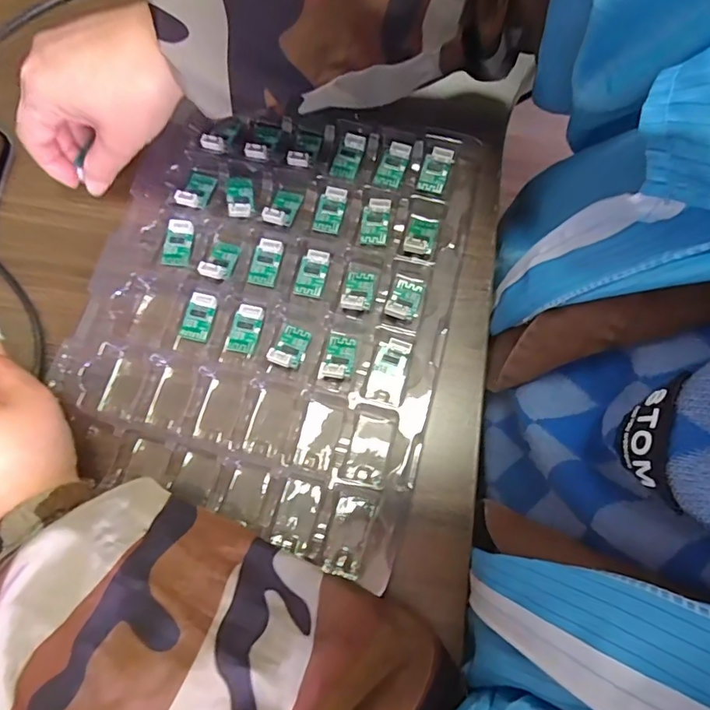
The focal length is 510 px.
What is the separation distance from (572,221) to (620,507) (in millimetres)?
125

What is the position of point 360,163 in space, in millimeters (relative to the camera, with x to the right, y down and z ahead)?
(3, -128, 339)

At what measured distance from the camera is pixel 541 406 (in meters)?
0.247

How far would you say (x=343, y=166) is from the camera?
33.8 centimetres

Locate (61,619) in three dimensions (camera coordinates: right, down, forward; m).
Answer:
(-0.111, 0.100, 0.192)

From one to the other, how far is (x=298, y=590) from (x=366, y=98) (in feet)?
0.863

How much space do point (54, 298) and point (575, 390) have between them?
30.6cm

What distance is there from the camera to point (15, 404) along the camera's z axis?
24.1 centimetres

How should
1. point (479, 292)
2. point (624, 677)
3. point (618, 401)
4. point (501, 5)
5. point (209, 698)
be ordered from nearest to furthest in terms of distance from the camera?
point (624, 677) < point (209, 698) < point (618, 401) < point (501, 5) < point (479, 292)

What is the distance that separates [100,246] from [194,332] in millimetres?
89

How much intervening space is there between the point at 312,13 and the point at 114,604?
27.3 centimetres

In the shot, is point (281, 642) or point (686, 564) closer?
point (686, 564)

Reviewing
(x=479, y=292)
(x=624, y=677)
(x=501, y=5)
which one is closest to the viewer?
(x=624, y=677)

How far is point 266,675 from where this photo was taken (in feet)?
0.639

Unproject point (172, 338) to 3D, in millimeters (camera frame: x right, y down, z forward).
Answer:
(-106, -10, 295)

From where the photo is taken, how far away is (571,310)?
0.221 metres

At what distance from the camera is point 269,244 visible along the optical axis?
0.317 m

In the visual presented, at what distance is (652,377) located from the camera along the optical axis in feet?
0.660

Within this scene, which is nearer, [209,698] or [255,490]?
[209,698]

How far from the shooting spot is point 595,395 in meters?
0.235

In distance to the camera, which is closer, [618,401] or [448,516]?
[618,401]

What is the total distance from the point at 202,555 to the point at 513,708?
0.452 feet

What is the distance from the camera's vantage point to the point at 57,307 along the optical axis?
31.5cm
